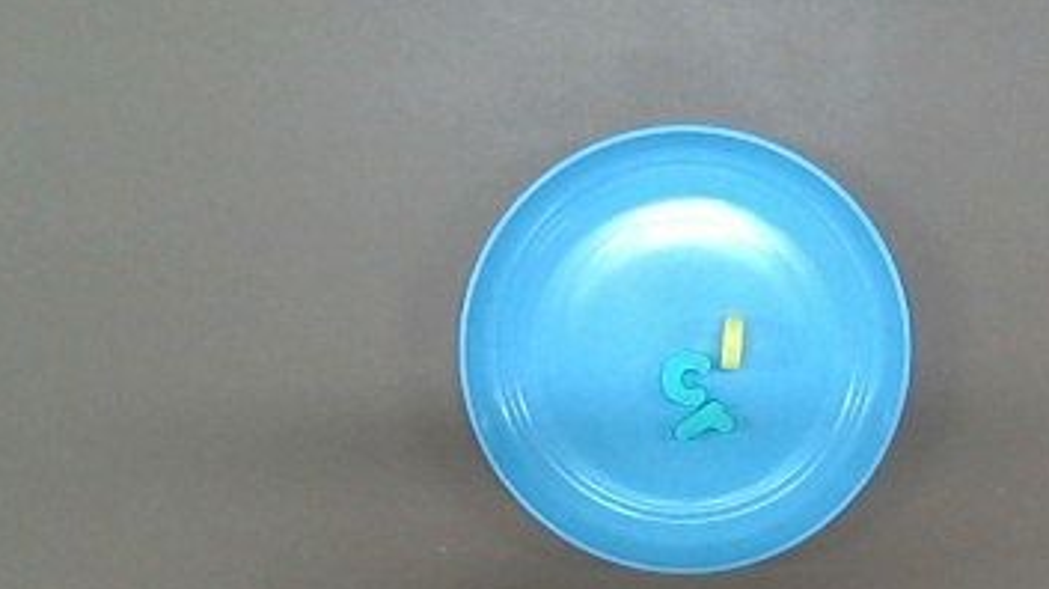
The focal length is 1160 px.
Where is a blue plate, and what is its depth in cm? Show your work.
Position in the image: (687, 340)
Opposite edges: (585, 549), (785, 150)
Span in pixels = √((785 − 585)² + (549 − 150)²) = 446 px
Real span ≈ 19.6 cm
Depth = focal length × real span / span in pixels = 1160 × 19.6 / 446 = 51.0 cm
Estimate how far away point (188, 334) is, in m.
0.52
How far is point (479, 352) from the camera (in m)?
0.51
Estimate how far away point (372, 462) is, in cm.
53.0
